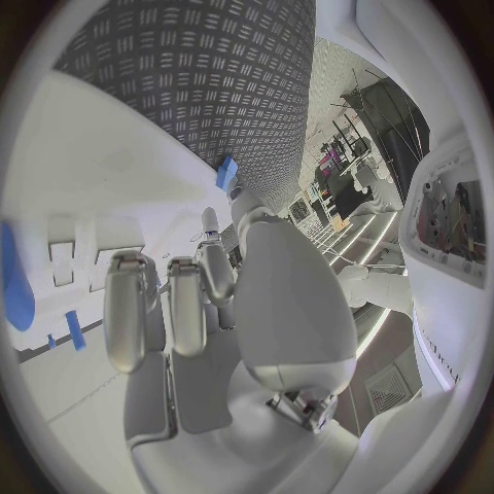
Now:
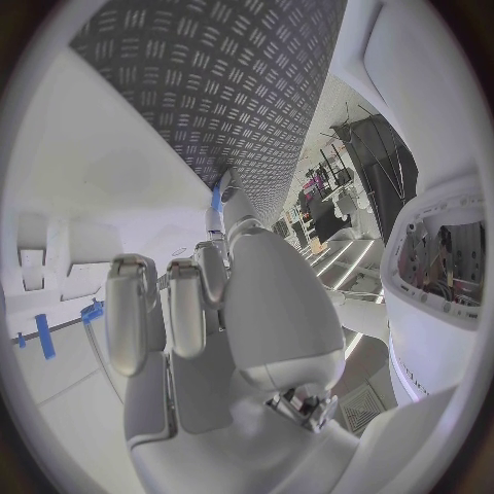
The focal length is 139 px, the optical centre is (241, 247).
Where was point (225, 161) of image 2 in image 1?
[227, 142]
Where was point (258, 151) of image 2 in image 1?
[257, 127]
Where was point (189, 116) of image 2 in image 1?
[186, 108]
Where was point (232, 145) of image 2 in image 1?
[229, 126]
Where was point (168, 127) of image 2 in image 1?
[169, 121]
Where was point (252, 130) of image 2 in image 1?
[246, 107]
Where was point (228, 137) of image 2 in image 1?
[225, 119]
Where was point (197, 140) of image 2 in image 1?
[196, 127]
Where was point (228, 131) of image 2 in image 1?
[223, 113]
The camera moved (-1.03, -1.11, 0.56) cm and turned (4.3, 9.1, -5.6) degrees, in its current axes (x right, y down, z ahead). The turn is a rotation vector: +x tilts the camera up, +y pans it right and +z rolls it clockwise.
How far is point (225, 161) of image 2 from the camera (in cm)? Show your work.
Same point in image 1: (227, 142)
Lens distortion: too large to triangulate
Estimated depth: about 10.7 cm
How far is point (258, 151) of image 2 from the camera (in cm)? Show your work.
Same point in image 1: (257, 127)
Lens distortion: too large to triangulate
Estimated depth: about 11.4 cm
